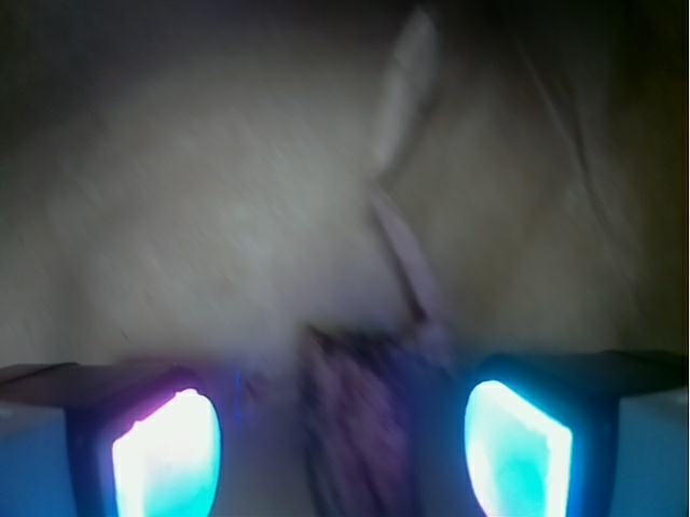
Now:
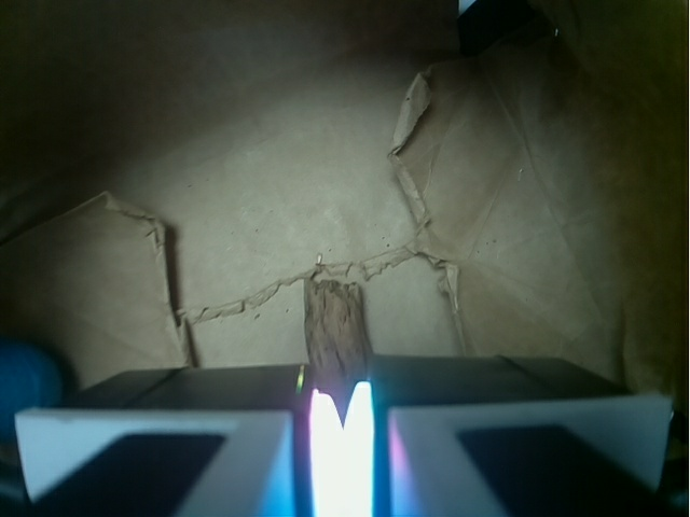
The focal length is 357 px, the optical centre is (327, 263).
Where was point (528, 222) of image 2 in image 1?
[586, 280]
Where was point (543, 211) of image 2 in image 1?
[606, 261]
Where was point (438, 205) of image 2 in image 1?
[449, 264]
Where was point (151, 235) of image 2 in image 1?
out of view
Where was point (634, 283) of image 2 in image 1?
out of view
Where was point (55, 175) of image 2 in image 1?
out of view
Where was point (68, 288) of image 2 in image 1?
out of view
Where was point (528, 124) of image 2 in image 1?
[588, 119]
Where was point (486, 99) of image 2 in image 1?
[519, 75]
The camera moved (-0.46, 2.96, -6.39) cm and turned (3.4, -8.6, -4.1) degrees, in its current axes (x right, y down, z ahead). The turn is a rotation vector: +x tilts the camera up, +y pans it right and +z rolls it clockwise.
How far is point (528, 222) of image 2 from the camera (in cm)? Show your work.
Same point in image 1: (586, 280)
Lens distortion: too large to triangulate
Depth by eye ≈ 13.6 cm
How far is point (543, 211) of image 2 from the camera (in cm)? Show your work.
Same point in image 1: (606, 261)
Lens distortion: too large to triangulate
Depth by eye ≈ 13.5 cm
